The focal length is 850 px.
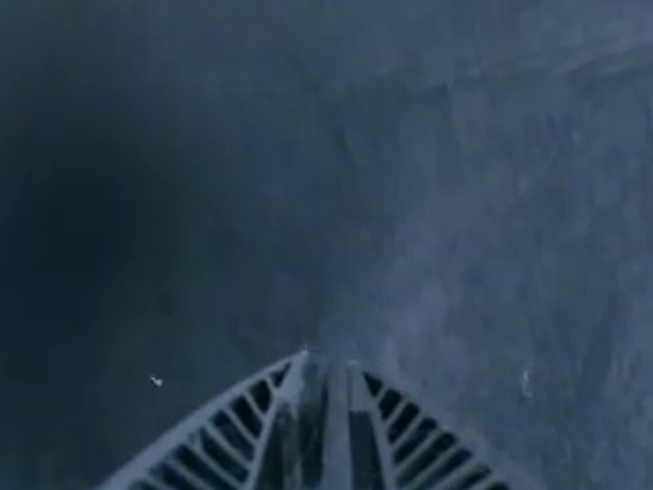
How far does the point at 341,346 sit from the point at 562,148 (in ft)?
0.336

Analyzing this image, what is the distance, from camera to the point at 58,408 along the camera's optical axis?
31.6cm

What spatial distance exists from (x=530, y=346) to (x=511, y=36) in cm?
10.8

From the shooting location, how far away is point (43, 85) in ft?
1.092

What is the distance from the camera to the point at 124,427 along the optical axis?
0.310 meters

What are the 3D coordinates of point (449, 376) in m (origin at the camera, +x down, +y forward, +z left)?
(0.045, 0.288, -0.042)

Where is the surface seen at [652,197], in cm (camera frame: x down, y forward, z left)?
(-1.6, 28.0, -10.8)

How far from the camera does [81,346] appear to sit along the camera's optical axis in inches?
12.48

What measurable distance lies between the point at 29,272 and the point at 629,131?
0.734 feet

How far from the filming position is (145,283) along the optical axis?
314 millimetres

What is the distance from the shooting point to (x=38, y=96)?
0.333 meters

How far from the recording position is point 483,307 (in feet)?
0.945

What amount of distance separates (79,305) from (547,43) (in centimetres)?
19.4

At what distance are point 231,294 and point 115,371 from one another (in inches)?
2.03

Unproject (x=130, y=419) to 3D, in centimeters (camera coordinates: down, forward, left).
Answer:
(6.3, 31.0, 7.1)

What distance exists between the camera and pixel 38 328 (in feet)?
1.056

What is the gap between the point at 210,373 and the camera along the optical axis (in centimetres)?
30.5

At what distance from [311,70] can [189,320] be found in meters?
0.102
